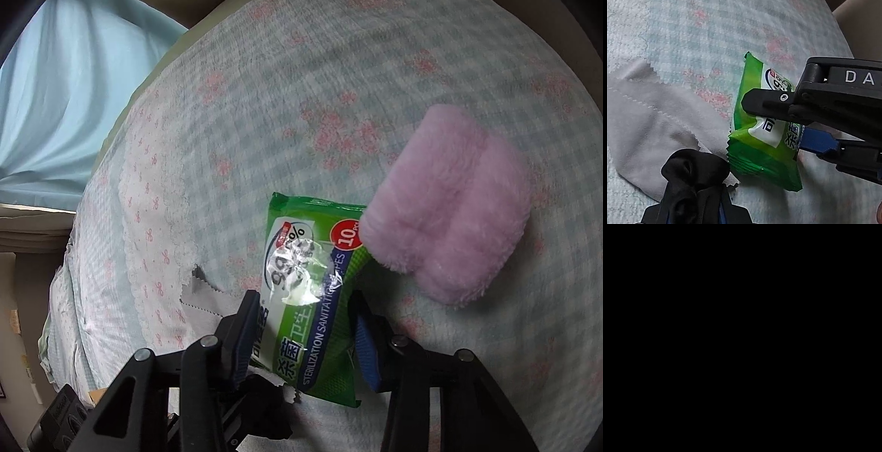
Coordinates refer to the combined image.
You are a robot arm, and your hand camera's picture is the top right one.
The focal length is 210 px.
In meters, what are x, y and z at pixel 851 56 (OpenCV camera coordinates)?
(0.204, -0.105, 0.351)

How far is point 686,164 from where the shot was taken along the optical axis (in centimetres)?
10.5

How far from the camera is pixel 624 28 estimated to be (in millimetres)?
144

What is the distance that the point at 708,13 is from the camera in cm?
19.8

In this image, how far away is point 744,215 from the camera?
8.9cm

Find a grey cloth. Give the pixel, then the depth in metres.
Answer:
[649,121], 0.131 metres

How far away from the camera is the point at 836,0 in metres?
0.55

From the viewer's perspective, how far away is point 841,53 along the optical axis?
33.0cm

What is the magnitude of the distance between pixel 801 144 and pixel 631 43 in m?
0.16

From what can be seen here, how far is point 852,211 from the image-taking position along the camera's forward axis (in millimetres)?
218

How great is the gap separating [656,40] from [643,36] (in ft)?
0.04

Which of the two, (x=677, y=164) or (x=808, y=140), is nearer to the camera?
(x=677, y=164)

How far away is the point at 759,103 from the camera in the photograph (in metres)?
0.14

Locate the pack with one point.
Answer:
(752, 149)

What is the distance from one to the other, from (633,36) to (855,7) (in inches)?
24.51

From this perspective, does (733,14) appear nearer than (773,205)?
No

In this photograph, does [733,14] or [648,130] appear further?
[733,14]

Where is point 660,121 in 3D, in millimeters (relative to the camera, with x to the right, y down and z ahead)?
(-56, 6, 135)

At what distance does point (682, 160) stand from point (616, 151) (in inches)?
1.89
